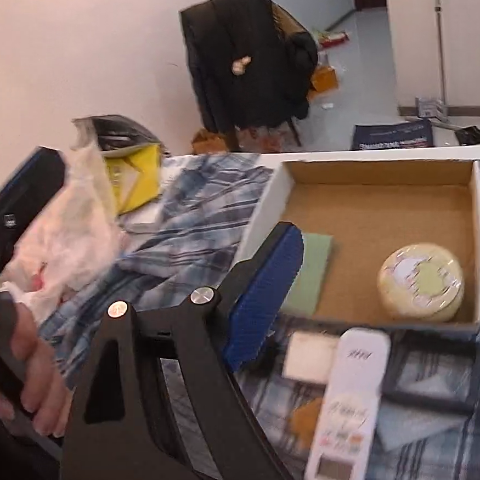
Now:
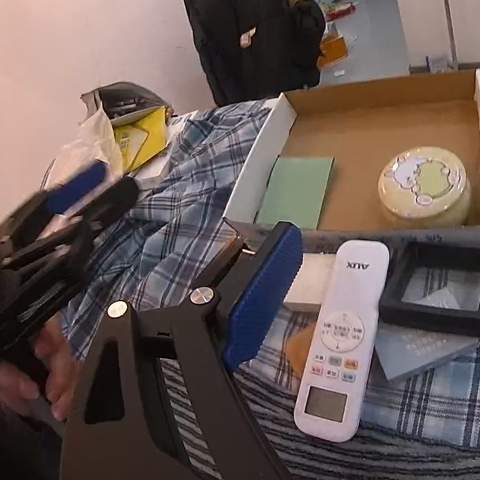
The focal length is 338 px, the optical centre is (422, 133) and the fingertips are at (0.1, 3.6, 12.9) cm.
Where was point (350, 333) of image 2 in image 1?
[354, 414]
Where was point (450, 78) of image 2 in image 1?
[447, 164]
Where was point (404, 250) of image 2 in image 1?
[401, 339]
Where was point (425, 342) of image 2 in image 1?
[420, 419]
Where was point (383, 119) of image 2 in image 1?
[380, 199]
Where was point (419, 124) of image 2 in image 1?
[415, 208]
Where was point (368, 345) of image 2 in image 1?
[371, 425]
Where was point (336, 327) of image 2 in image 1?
[341, 408]
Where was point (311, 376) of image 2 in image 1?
[321, 447]
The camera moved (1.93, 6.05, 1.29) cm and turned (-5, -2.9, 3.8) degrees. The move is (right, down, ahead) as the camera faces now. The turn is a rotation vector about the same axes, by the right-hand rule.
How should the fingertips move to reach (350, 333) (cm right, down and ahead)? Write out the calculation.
Match in image 1: (354, 414)
Lens distortion: too large to triangulate
Depth by eye ≈ 18.1 cm
Right of the camera ≈ -4.5 cm
Down from the camera ≈ 12.5 cm
Offset = (right, down, depth) − fingertips = (-4.5, 12.5, 18.1) − (0.1, 3.6, 12.9) = (-4.6, 8.9, 5.2) cm
Would the fingertips close on that exact spot? no
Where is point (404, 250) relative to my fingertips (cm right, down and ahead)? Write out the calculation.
Match in image 1: (401, 339)
Lens distortion: too large to triangulate
Depth by eye ≈ 24.2 cm
Right of the camera ≈ -1.3 cm
Down from the camera ≈ 8.8 cm
Offset = (right, down, depth) − fingertips = (-1.3, 8.8, 24.2) − (0.1, 3.6, 12.9) = (-1.4, 5.2, 11.3) cm
Would the fingertips close on that exact spot? no
